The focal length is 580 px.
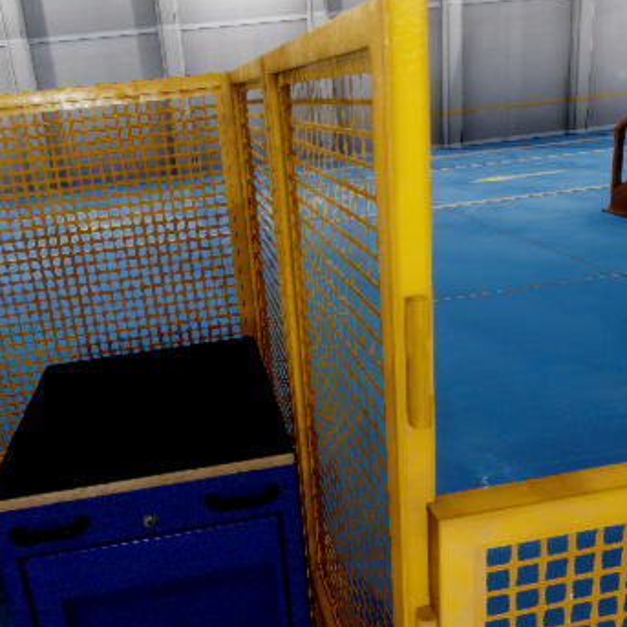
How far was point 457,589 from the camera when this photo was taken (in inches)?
39.3

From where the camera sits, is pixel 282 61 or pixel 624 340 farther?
pixel 624 340

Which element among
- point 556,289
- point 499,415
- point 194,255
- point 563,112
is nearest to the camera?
point 499,415

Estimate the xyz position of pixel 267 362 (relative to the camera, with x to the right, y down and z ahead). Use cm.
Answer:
(-24, 23, 290)

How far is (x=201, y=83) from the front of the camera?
8.07 ft

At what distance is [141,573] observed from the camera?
1616 mm

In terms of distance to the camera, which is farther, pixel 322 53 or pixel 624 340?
pixel 624 340

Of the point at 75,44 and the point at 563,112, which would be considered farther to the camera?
the point at 563,112

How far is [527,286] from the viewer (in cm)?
623

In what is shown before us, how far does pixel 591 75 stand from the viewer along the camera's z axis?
59.5 feet

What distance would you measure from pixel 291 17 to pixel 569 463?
15073mm

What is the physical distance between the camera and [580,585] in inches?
109

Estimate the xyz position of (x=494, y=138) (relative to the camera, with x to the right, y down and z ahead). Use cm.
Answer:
(540, -544, 1808)

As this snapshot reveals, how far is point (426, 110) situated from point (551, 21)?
774 inches

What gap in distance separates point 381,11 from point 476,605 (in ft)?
3.07

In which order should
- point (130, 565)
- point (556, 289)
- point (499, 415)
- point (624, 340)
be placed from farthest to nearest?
point (556, 289) → point (624, 340) → point (499, 415) → point (130, 565)

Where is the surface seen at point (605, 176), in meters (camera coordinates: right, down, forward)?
(5.42, -2.66, 11.51)

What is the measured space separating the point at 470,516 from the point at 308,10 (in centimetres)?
1679

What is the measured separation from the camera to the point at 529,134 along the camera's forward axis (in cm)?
1830

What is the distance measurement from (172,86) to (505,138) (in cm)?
1754

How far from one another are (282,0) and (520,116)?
7985 mm

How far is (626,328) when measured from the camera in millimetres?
5166

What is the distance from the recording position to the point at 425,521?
1.00 m
